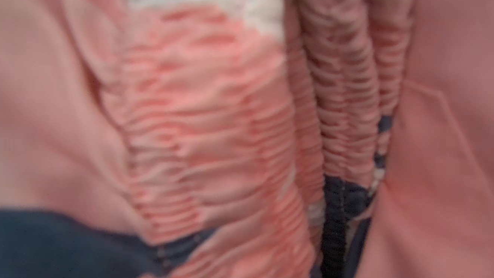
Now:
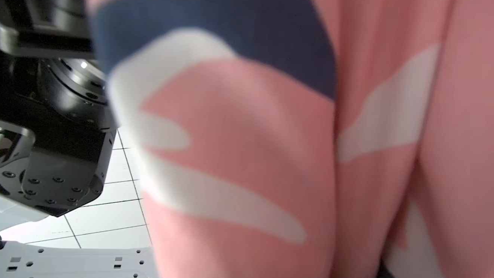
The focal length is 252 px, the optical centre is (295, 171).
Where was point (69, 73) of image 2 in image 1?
out of view
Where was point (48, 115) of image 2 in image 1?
out of view
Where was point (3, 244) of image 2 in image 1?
out of view
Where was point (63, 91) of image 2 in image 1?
out of view
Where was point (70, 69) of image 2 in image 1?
out of view
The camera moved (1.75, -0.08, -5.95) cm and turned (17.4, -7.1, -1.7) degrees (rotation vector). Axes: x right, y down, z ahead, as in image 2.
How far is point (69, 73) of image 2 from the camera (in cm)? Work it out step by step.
Same point in image 1: out of view, so can't triangulate
Depth by eye ~ 14.9 cm
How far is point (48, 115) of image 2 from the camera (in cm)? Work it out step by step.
Same point in image 1: out of view, so can't triangulate
Depth by eye ~ 16.8 cm
